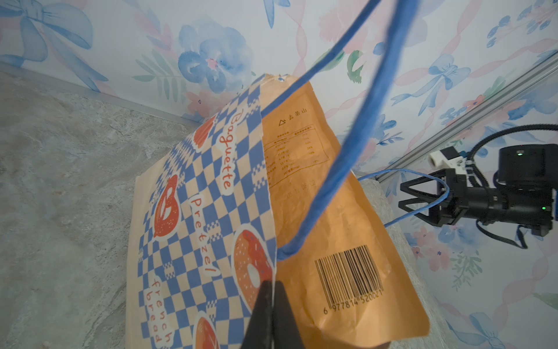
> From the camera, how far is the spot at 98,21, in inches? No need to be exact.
13 in
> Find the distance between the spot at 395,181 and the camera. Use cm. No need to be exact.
88 cm
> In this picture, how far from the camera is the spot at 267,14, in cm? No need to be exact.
36 cm
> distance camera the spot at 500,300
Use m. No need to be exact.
0.57 m
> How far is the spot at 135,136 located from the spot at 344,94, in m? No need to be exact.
0.51 m
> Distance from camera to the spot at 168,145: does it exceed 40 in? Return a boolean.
False
